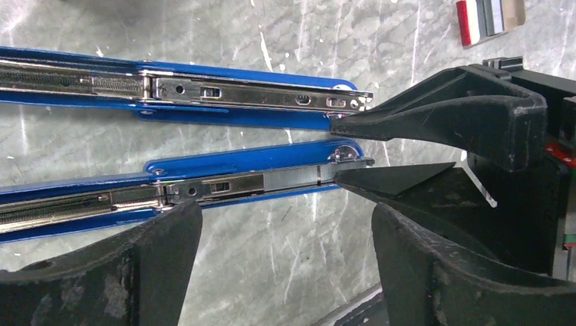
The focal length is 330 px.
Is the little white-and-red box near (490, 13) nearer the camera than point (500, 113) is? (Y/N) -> N.
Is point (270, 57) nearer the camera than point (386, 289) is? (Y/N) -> N.
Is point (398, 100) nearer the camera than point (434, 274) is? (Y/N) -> N.
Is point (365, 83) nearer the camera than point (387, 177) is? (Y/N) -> N.
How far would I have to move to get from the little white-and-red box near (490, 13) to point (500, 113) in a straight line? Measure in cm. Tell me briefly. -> From the little white-and-red box near (490, 13) to point (500, 113) it is 25.1 cm.
